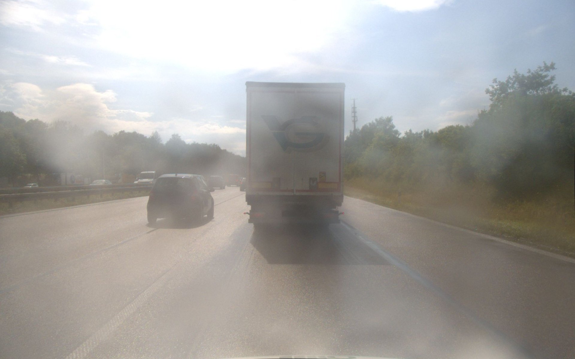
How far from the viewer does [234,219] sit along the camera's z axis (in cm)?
1230

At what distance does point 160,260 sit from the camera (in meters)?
8.74

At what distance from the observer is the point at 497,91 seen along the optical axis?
3343 cm

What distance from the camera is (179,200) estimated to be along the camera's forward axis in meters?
14.8

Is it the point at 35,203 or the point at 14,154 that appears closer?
the point at 35,203

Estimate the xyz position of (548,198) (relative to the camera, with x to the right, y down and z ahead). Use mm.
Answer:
(12347, 1010, 23260)

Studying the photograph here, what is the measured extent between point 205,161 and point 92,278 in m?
5.22

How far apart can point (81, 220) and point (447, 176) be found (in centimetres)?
3114

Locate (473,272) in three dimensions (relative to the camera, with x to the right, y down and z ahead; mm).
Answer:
(2986, 1502, 7952)

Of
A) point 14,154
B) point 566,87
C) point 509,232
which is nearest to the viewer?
point 509,232

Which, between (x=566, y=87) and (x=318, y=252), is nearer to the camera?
(x=318, y=252)

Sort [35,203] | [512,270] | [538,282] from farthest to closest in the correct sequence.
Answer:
[35,203]
[512,270]
[538,282]

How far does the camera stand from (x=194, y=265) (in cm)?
822

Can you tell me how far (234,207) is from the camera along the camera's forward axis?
12151 millimetres

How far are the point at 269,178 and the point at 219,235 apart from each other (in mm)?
1879

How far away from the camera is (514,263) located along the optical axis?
8.98 metres

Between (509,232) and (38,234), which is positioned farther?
(509,232)

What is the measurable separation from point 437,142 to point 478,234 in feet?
112

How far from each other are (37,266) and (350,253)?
5.75 m

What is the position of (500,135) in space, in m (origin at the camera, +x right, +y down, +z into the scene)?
(12.00, -2.26, 27.87)

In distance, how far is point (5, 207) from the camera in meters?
19.0

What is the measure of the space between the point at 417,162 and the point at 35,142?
62.4 metres

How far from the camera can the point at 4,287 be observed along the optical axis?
650cm
